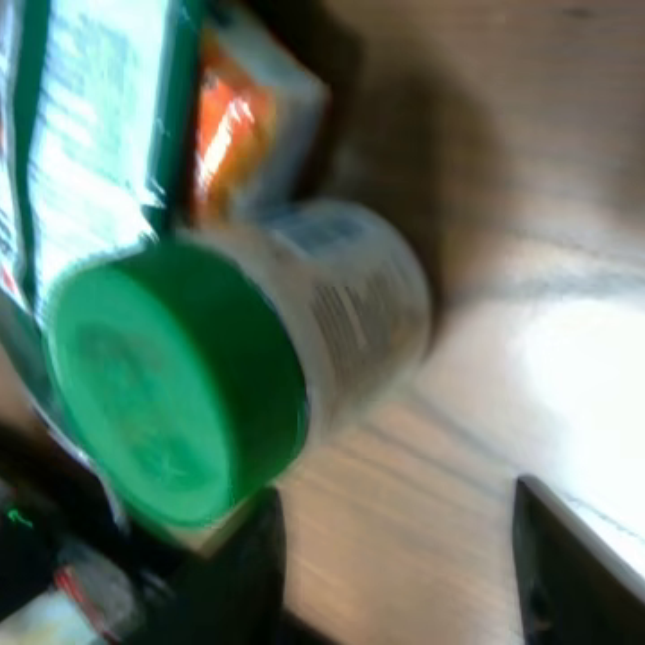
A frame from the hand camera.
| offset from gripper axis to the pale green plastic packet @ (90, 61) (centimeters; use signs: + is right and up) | -8, 7 |
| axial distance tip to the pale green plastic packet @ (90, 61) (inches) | 4 |
